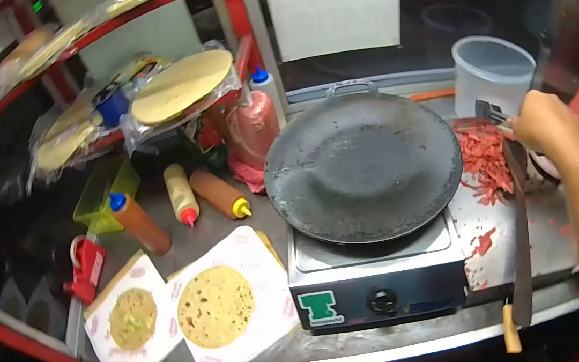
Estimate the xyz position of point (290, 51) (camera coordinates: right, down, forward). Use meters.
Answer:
(-0.008, -0.318, 0.773)

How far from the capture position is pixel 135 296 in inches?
26.84

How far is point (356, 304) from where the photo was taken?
0.481 meters

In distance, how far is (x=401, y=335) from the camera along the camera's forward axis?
1.603 feet

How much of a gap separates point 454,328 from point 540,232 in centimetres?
25.6

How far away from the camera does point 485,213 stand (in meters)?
0.547

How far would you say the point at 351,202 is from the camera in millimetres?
509

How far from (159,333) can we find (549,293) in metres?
0.794

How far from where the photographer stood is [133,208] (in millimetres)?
645

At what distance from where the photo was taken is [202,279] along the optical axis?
2.155 ft

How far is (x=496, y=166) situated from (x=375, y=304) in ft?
1.296

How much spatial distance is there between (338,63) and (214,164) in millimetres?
539

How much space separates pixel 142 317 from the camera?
632 millimetres

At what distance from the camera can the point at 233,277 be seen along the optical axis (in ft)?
2.122

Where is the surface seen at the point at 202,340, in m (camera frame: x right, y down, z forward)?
(-0.180, 0.296, 0.570)

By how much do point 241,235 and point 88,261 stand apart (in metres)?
0.432

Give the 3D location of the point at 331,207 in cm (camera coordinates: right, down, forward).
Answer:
(6.5, 4.1, 51.0)

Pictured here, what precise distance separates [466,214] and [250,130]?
46.9 centimetres
